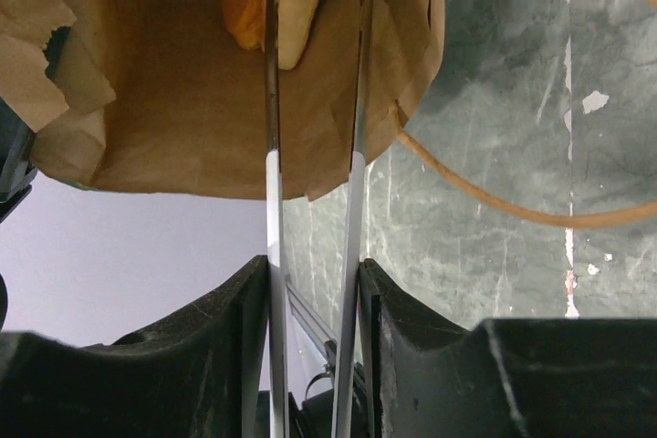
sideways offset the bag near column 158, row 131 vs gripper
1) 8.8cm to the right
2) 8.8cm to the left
2
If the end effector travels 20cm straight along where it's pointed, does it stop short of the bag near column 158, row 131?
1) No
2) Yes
1
